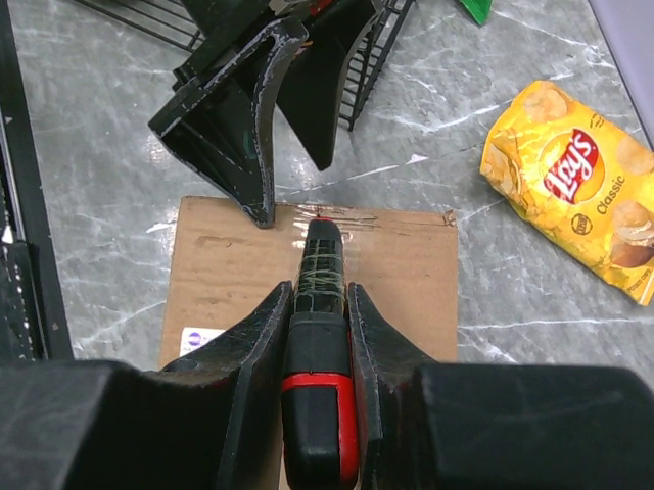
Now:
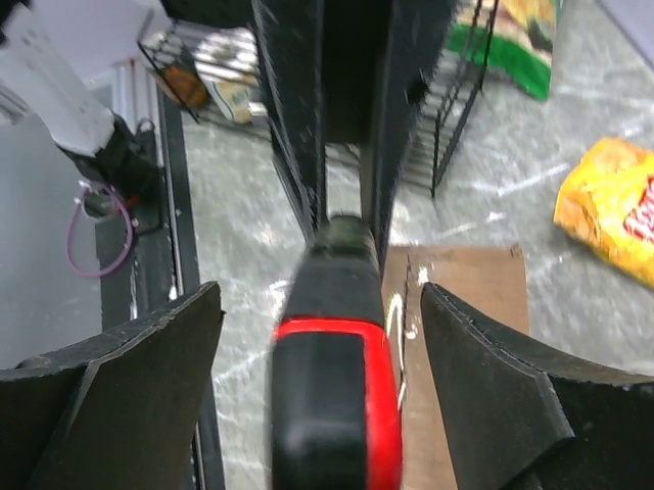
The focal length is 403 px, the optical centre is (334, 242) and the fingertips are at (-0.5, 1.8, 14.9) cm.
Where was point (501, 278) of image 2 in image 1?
[431, 251]
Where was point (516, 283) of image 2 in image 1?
[447, 256]
